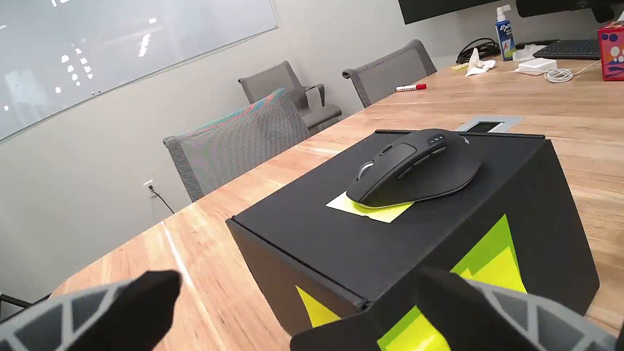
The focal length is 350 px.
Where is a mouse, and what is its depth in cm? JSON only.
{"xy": [418, 171], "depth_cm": 26.8}
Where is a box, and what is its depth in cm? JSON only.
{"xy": [418, 226], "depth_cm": 23.4}
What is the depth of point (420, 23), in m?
1.69
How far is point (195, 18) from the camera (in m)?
2.51
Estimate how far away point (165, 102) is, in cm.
250.4
